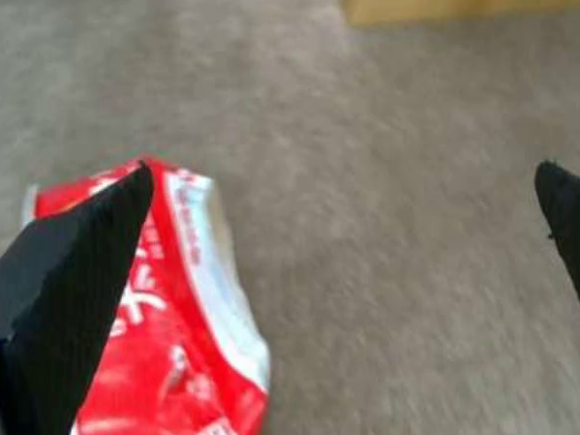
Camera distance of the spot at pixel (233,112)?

31.3 centimetres

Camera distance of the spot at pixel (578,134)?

36.7 centimetres

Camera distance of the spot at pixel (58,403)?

8.4 centimetres

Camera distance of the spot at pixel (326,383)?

26.4 centimetres

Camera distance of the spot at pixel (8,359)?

7.2 centimetres

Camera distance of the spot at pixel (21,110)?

28.7 centimetres

